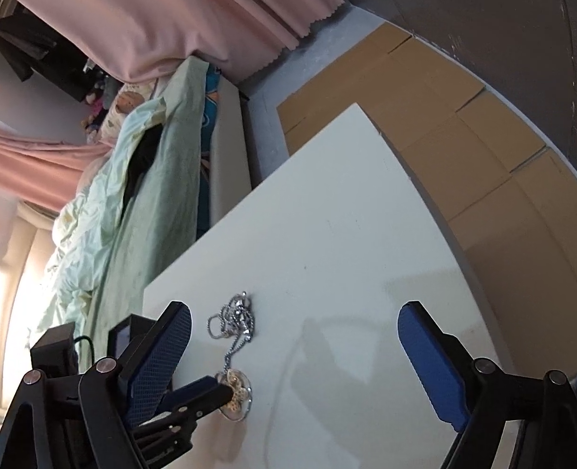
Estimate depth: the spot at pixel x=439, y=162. Somewhere near 25.3 inches.
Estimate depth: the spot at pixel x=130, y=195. Somewhere near 30.2 inches.
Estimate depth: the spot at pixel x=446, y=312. Somewhere near 5.5 inches.
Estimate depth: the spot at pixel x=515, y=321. Somewhere near 16.2 inches.
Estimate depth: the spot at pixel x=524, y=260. Somewhere near 17.1 inches.
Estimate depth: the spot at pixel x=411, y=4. Somewhere near 24.8 inches.
